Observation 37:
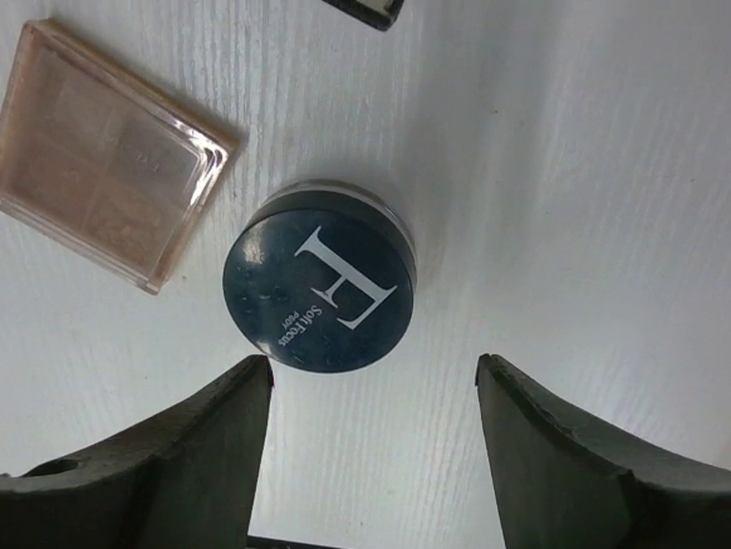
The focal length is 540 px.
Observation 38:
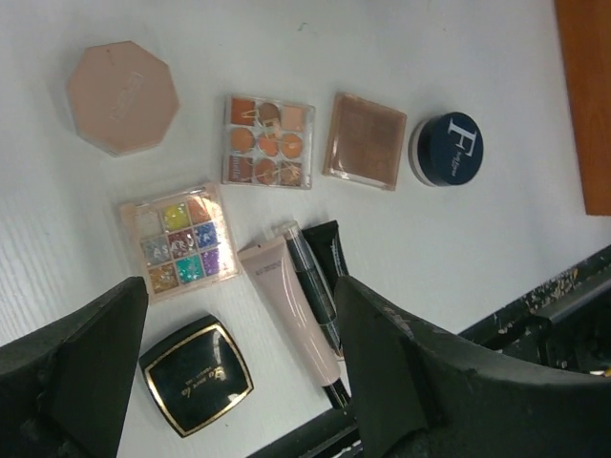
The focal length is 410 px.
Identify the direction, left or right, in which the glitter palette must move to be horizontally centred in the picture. Right.
